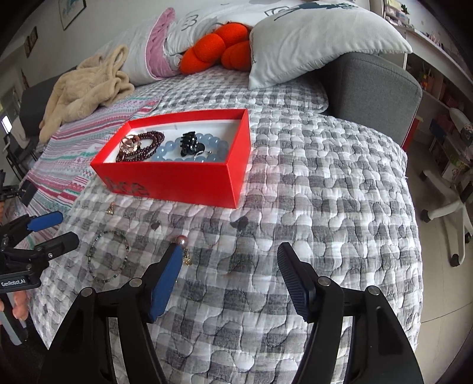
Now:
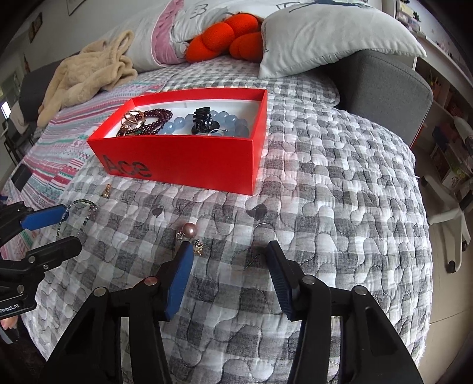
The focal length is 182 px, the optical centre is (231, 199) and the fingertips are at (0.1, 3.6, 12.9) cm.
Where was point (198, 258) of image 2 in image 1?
[189, 265]
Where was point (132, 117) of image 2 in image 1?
[129, 141]
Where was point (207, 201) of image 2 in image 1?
[197, 215]
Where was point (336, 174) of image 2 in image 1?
[316, 183]
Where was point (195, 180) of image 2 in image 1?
[186, 197]
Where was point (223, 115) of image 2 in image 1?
[207, 138]
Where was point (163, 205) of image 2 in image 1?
[159, 220]
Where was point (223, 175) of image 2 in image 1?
[209, 192]
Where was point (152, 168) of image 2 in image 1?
[149, 188]
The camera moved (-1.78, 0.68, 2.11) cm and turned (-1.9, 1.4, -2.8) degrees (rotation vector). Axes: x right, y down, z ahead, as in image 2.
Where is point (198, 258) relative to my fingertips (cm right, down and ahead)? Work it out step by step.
In image 1: (189, 265)
Lens distortion: too large to triangulate
Estimated depth: about 12.5 cm
Right of the camera: about -2.3 cm
Down from the camera: about 4.3 cm
From the fingertips = (right, down, depth) - fingertips = (-2.3, 4.3, 12.5) - (0.1, 3.6, 12.9) = (-2.4, 0.7, -0.4) cm
Between the fingers? maybe
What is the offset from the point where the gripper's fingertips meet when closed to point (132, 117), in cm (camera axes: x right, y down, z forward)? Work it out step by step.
In image 1: (129, 141)
Lens distortion: too large to triangulate
Estimated depth: about 18.1 cm
Right of the camera: about -11.9 cm
Down from the camera: about -9.9 cm
From the fingertips = (right, down, depth) - fingertips = (-11.9, -9.9, 18.1) - (0.1, 3.6, 12.9) = (-12.0, -13.5, 5.2) cm
Between the fingers? no
